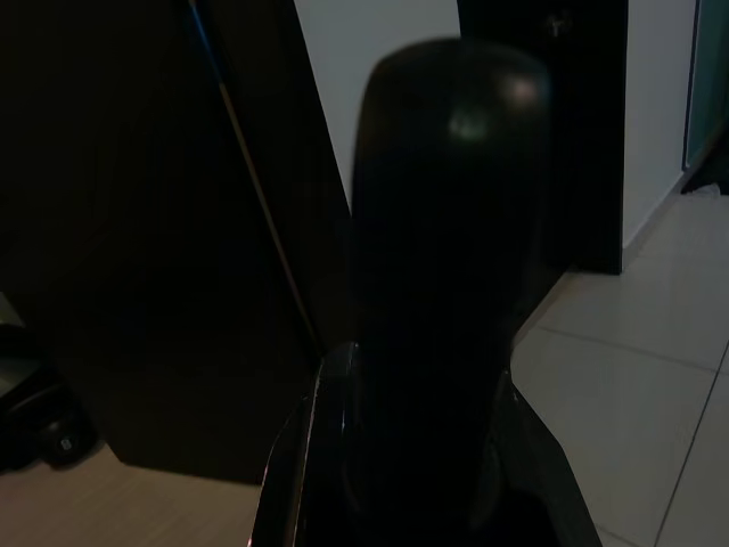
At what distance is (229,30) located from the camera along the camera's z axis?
0.636 meters

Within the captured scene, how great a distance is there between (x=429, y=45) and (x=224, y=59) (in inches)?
27.16

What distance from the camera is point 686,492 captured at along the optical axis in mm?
903

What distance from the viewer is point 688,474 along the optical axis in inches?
36.72

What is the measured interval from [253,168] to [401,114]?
720 mm

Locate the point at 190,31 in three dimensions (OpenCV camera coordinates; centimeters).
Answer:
(-24.2, -33.3, 65.5)

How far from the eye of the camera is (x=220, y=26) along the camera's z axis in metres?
0.638

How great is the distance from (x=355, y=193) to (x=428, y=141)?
0.46 inches

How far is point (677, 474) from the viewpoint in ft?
3.081

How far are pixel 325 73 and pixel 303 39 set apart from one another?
49 mm

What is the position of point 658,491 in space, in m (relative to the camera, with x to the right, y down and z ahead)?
(0.595, 0.451, 0.919)

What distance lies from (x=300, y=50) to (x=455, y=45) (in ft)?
2.021

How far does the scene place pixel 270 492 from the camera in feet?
0.212

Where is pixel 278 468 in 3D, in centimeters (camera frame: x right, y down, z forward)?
(-1.2, 2.9, 6.7)

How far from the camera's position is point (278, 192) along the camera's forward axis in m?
0.732

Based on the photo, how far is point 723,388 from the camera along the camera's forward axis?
1.091 meters

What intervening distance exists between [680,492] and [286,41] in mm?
1081

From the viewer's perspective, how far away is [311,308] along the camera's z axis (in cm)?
82.8
